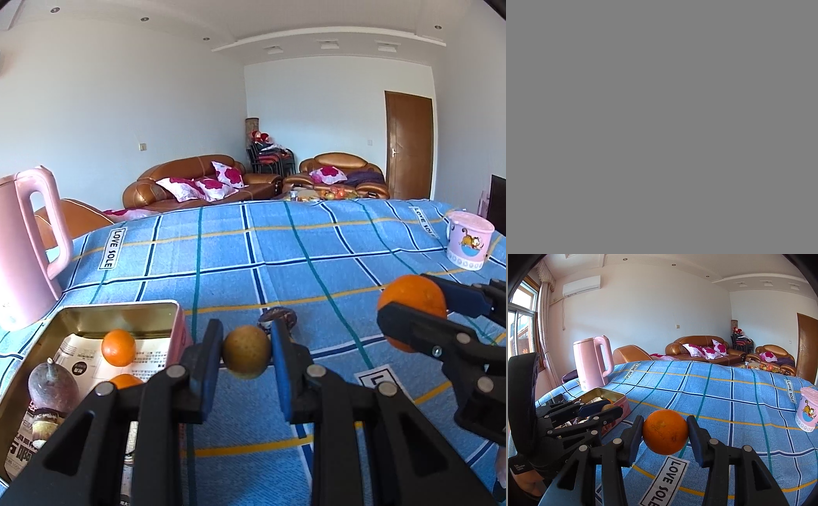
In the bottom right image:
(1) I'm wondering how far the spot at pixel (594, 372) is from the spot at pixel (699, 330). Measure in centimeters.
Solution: 315.3cm
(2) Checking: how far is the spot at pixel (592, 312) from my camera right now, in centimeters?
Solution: 163.1cm
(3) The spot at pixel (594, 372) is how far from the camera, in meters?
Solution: 0.420m
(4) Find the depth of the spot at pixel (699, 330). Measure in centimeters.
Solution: 289.2cm
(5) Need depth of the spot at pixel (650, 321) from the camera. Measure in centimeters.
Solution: 225.7cm
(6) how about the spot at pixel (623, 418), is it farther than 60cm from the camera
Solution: No
